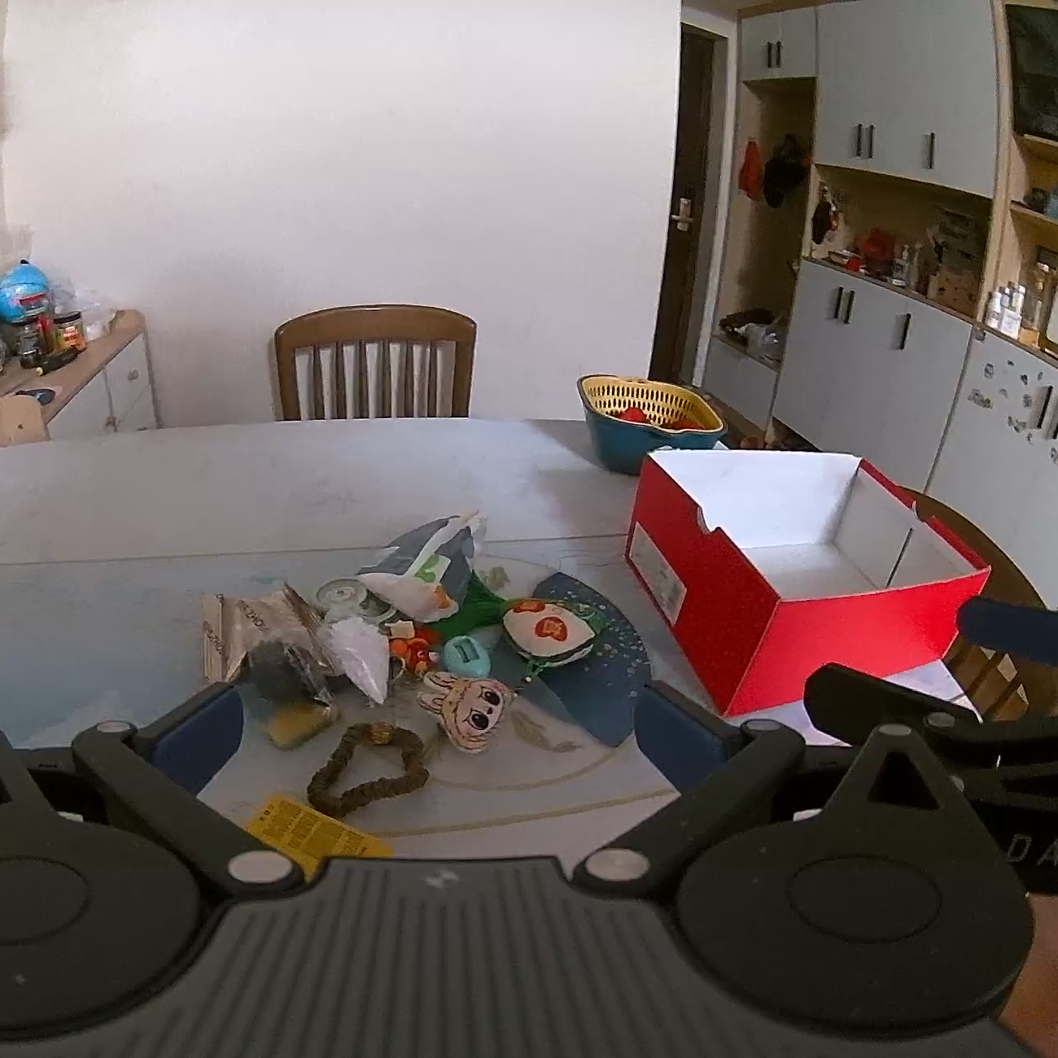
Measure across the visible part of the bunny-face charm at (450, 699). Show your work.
Real size ≈ 5.4 cm
Edges: (425, 686), (497, 725)
Size in the image = √((497 - 425)² + (725 - 686)²) = 82 px
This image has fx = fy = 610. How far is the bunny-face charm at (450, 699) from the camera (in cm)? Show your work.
Distance from the camera = focal length · real size / size in the image = 610 · 5.4 / 82 = 40.2 cm
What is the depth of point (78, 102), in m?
0.927
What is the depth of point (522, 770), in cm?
36.1
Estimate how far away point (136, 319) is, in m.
1.222
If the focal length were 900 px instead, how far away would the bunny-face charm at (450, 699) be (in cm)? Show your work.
Distance from the camera = focal length · real size / size in the image = 900 · 5.4 / 82 = 59.3 cm
